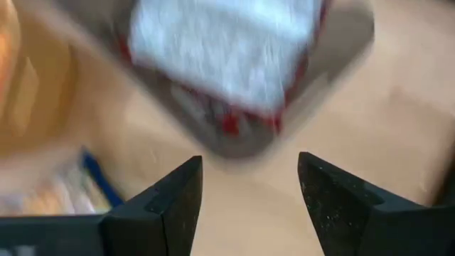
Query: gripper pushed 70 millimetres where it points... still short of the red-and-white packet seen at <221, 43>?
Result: Yes.
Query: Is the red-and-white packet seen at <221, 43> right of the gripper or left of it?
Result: Left.
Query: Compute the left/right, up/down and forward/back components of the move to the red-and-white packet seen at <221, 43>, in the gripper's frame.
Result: Left: 15 millimetres, up: 54 millimetres and forward: 101 millimetres.
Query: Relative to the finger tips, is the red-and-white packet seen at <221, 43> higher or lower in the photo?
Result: Higher.
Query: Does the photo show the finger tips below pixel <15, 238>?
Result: No.
